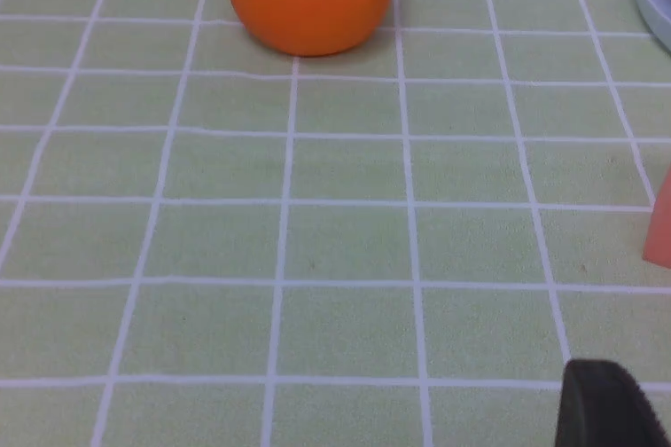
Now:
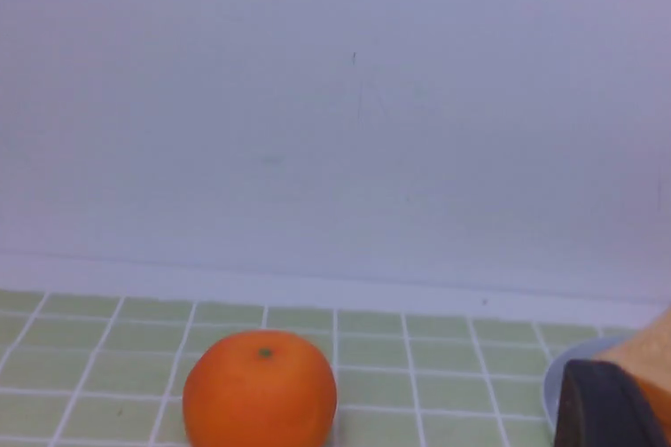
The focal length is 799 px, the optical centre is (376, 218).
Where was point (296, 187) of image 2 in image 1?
out of view
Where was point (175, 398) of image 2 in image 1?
out of view
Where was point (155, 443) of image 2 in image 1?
[202, 20]
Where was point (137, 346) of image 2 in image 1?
out of view
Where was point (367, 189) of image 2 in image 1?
out of view
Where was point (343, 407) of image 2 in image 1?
out of view
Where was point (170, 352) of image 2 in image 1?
out of view
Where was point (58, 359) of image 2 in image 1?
out of view
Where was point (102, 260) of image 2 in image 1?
out of view
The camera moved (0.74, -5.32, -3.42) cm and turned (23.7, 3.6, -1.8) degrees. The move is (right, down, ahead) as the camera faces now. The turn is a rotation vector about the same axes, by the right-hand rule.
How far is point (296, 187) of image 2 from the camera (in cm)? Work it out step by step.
Same point in image 1: out of view, so can't triangulate
Depth by eye ≈ 58.2 cm
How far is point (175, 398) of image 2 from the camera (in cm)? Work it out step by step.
Same point in image 1: out of view, so can't triangulate
Depth by eye ≈ 45.7 cm
